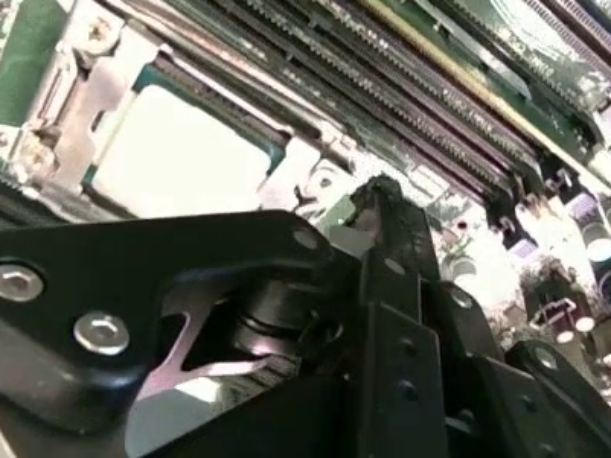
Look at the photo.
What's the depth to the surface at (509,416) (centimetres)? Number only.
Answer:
8.6
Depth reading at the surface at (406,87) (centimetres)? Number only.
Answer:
15.6
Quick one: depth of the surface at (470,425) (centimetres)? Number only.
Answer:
9.2
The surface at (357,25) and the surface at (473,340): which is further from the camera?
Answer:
surface at (357,25)
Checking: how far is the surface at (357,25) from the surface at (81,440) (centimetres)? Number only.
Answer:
11.3
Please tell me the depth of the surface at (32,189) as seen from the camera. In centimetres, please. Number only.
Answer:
19.2
